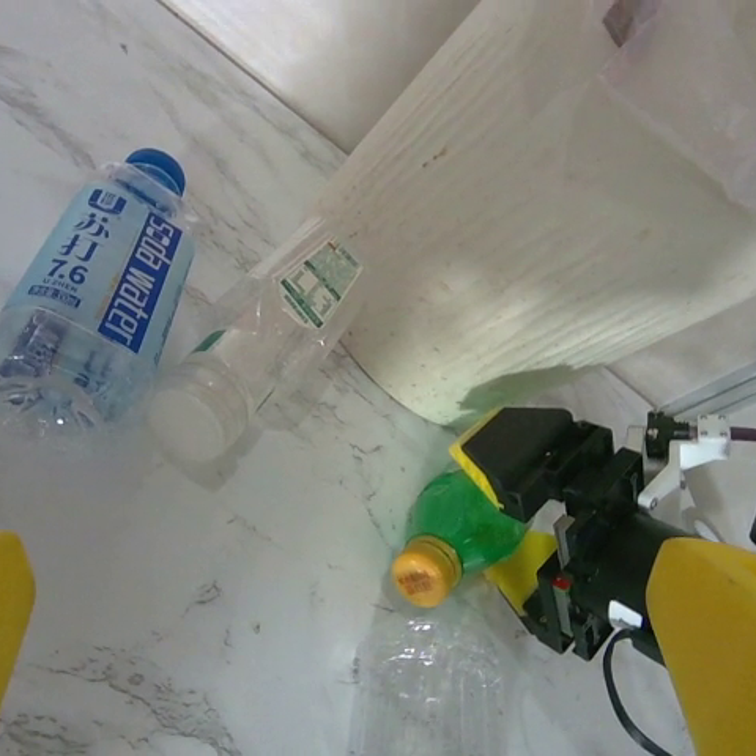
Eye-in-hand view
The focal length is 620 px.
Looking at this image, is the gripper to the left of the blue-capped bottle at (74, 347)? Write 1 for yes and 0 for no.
0
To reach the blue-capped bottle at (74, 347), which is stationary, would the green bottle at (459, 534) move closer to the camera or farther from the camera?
closer
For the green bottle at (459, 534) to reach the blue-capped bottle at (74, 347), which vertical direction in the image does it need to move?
up
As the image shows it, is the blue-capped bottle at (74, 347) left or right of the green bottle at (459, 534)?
left
